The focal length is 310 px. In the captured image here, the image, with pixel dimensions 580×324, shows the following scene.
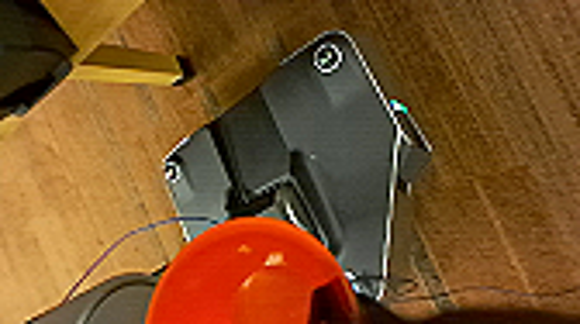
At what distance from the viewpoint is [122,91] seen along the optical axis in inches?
53.01

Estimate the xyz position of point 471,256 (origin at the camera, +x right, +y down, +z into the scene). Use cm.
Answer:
(47.1, 24.6, 80.6)

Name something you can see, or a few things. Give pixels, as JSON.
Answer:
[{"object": "orange bowl", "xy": [253, 277]}]

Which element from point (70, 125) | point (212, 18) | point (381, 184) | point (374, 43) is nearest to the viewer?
point (381, 184)

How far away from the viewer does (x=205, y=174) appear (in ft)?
2.712

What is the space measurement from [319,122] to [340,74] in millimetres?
103

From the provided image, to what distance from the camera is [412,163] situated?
0.602m

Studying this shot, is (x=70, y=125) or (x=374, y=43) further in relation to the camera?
(x=70, y=125)

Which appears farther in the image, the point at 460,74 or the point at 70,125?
the point at 70,125

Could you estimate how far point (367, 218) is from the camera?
604 mm

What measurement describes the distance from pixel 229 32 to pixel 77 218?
140.7cm

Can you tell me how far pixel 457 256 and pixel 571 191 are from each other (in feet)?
0.958

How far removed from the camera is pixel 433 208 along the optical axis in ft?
2.715

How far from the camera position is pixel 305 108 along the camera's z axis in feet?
2.138

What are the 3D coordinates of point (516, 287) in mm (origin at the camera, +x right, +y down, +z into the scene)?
(563, 314, 772)

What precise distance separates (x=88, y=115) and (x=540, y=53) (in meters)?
1.721

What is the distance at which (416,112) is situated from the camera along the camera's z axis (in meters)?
0.807

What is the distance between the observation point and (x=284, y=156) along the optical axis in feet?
2.376
